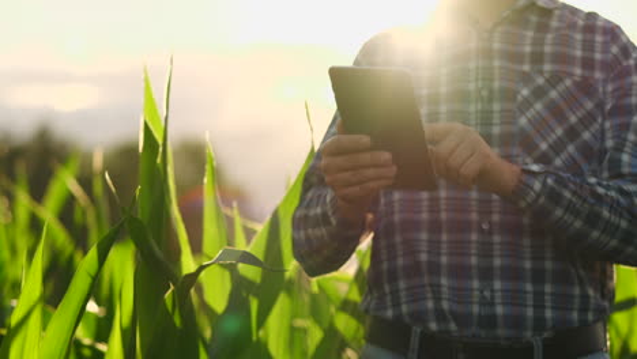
**Along the viewing direction, how far away is the green corn leaf at (172, 186), in m? No need to be exact.**
1.9

**Along the viewing direction, how far away is the tablet computer, in m? No need to be exact.**
1.8

**Along the viewing direction, how far away is the surface at (554, 52), in m? No need to be exact.**
2.1

**Along the viewing direction, how far away is the surface at (541, 72), in m? No need to be exact.**
2.1

**Along the viewing direction, how far away is the surface at (478, 240), in m? No need to be exact.**
2.1

